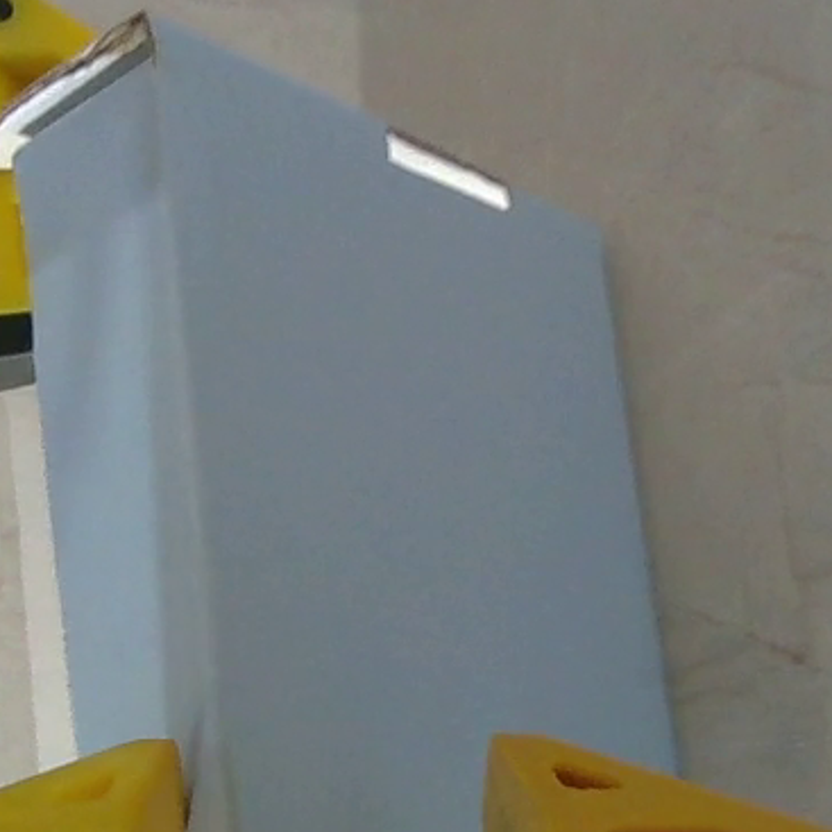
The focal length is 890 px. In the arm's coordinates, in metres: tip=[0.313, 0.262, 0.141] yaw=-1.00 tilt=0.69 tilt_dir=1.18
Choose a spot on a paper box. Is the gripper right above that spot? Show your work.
Paper box: at (375, 586)
Going straight down, the gripper lands at: (416, 735)
Gap right in the image ≈ -0.006 m
Gap up in the image ≈ 0.019 m
Image right, in the arm's axes = (cos(yaw), sin(yaw)) = (cos(-1.00), sin(-1.00)) = (0.540, -0.841)
Image up, in the arm's axes = (-sin(yaw), cos(yaw)) = (0.841, 0.540)
Move = gap right · image right + gap up · image up = -0.006 · (0.540, -0.841) + 0.019 · (0.841, 0.540) = (0.013, 0.015) m
Target = tip + move = (0.313, 0.262) + (0.013, 0.015) = (0.326, 0.277) m
Length of the move = √(0.013² + 0.015²) = 0.01985 m
Lined up (within 0.02 m)? 0.01985 < 0.02, so yes
